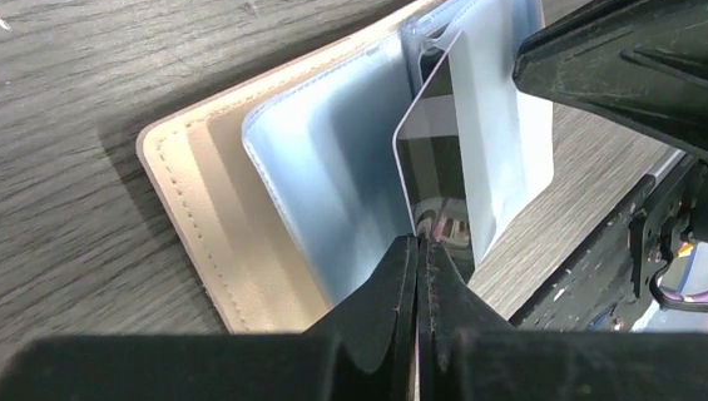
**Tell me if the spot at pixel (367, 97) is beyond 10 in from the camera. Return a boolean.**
False

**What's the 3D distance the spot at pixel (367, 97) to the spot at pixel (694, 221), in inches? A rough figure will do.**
13

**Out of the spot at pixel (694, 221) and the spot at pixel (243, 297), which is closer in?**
spot at pixel (243, 297)

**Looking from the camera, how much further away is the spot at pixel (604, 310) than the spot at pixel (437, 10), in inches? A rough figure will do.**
7

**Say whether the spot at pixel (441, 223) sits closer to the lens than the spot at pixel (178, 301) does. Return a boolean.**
False

